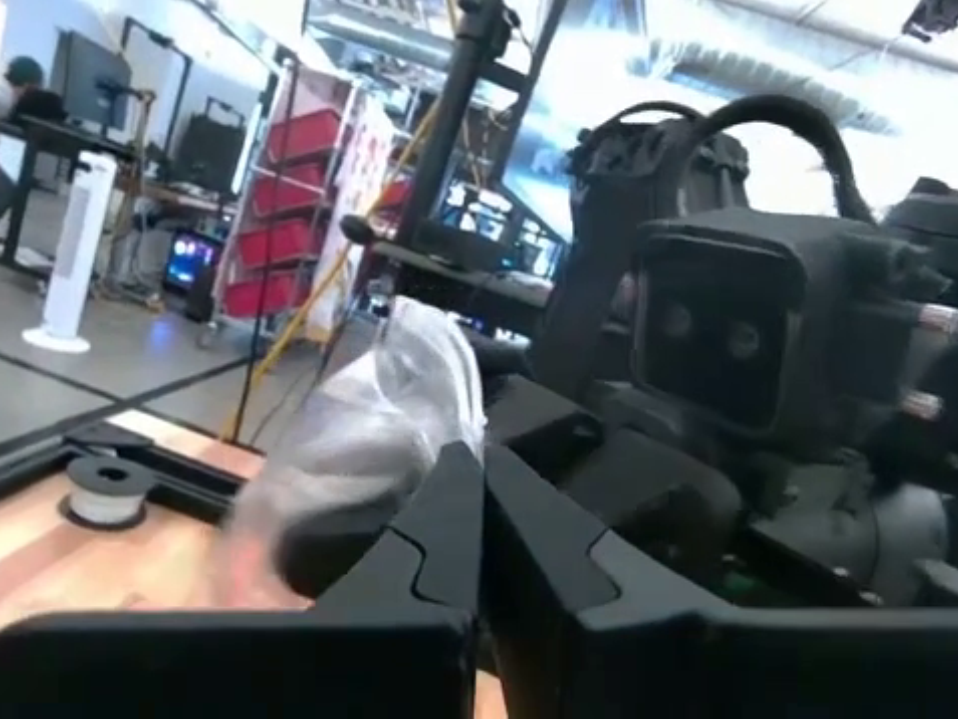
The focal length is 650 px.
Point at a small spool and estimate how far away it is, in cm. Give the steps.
Pixel: (101, 507)
Opposite edges: (99, 528), (114, 459)
Size in pixels = sqrt((114 - 99)^2 + (528 - 459)^2) = 71 px
Real size: about 6.0 cm
Depth = focal length * real size / size in pixels = 650 * 6.0 / 71 = 54.9 cm
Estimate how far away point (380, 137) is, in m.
3.82
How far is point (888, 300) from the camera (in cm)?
13.6
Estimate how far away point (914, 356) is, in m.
0.13
